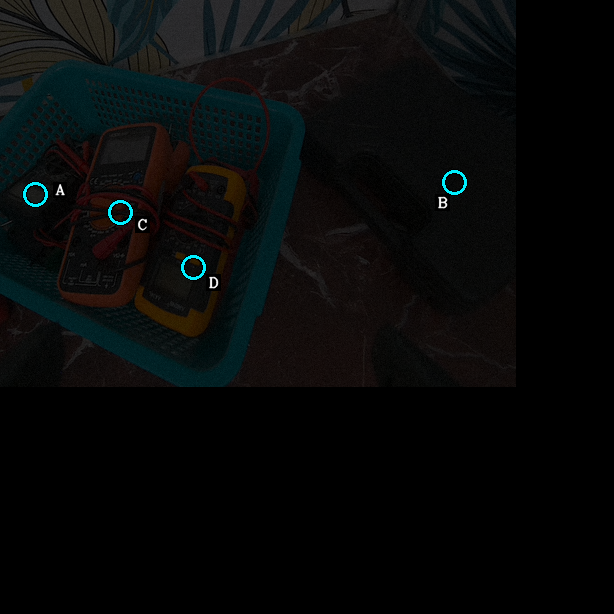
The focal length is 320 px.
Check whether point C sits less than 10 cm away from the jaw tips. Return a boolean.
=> false
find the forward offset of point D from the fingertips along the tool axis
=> 15.1 cm
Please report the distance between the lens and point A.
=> 36.0 cm
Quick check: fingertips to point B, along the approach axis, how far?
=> 21.9 cm
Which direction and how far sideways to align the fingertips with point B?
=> 24.4 cm to the right
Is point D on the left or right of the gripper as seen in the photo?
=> left
